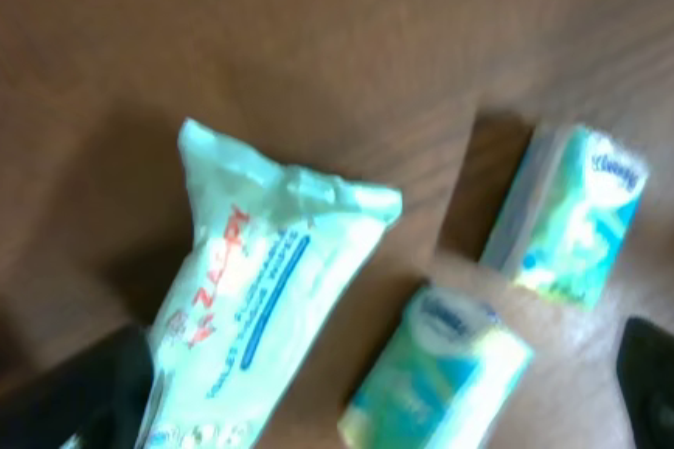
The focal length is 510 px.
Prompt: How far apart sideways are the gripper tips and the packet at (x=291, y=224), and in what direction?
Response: 3.1 centimetres left

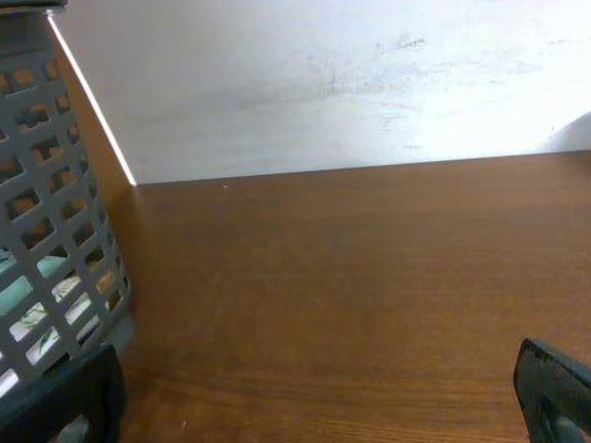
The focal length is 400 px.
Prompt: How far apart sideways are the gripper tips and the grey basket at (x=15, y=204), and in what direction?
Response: 20.0 centimetres left

